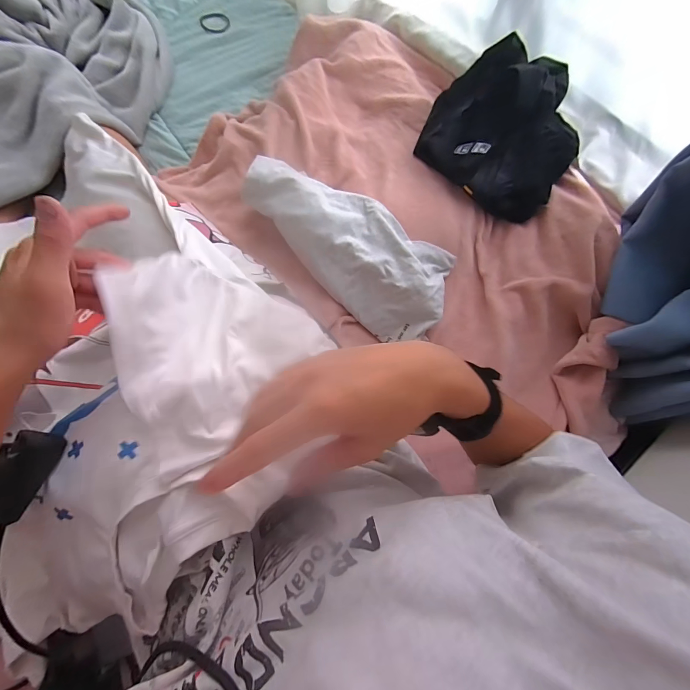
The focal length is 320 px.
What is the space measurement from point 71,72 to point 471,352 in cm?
82.9

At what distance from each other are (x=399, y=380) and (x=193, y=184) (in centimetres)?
52.5

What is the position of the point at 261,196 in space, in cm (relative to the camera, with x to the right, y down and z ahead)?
(-11.6, -20.5, 44.3)

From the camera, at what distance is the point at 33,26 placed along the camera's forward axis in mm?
603

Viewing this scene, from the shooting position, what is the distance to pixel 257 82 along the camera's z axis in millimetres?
671

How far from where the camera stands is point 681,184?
387 mm

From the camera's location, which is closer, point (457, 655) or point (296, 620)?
point (457, 655)

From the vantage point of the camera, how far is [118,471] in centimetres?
27.7

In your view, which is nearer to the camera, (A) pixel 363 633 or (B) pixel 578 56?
(A) pixel 363 633

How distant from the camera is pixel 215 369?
29.3 centimetres

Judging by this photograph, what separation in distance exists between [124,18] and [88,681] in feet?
3.61

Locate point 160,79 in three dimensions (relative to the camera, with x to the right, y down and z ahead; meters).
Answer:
(-0.372, -0.535, 0.645)

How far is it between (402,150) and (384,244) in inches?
8.55

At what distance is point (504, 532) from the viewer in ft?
0.59

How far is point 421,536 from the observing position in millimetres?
196

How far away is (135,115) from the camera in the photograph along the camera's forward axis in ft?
2.02

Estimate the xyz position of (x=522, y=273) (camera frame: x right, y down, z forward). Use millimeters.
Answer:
(282, -113, 508)

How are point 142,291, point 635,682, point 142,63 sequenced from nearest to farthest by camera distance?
point 635,682 → point 142,291 → point 142,63

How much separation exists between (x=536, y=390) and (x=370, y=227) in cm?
35.2

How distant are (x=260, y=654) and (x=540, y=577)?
0.16 m

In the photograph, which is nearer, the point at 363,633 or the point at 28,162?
the point at 363,633

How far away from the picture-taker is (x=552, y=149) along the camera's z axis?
51.0 cm

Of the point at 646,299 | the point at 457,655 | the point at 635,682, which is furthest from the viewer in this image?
the point at 646,299
